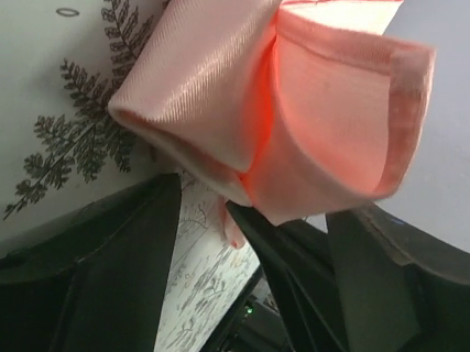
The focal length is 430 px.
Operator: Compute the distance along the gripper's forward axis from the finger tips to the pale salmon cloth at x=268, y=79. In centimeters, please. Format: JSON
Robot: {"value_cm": 0.6}
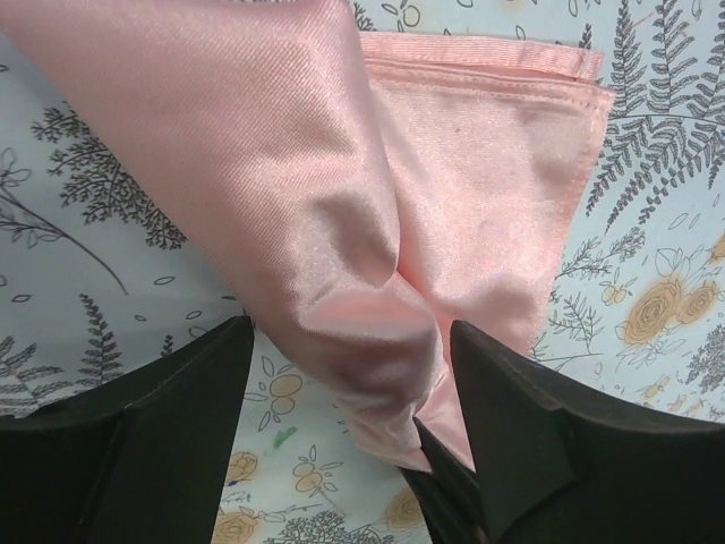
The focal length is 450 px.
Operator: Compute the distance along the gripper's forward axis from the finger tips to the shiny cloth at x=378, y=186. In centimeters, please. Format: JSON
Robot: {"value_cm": 1.8}
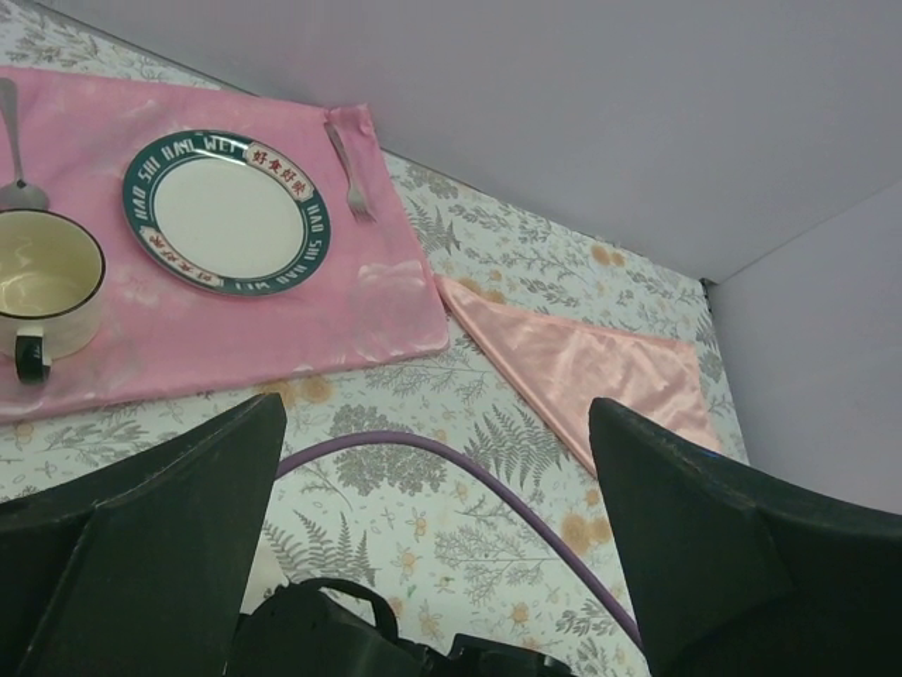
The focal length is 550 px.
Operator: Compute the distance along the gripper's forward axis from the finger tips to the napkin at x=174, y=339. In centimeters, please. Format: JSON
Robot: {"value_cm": 22.8}
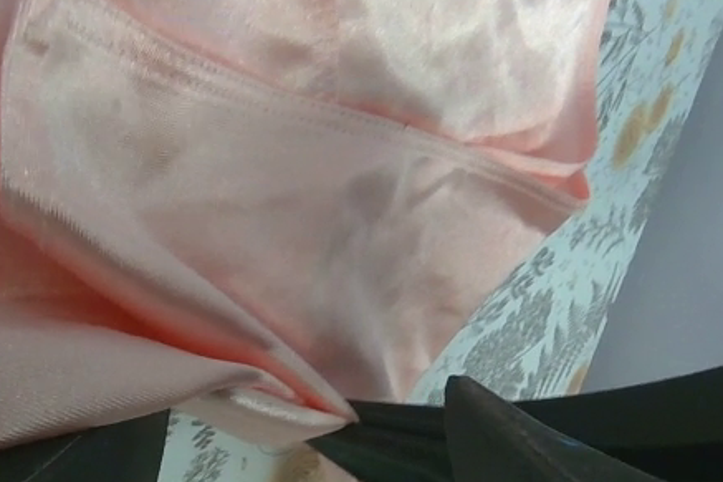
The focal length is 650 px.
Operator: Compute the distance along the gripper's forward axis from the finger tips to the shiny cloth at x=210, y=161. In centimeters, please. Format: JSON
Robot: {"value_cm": 4.2}
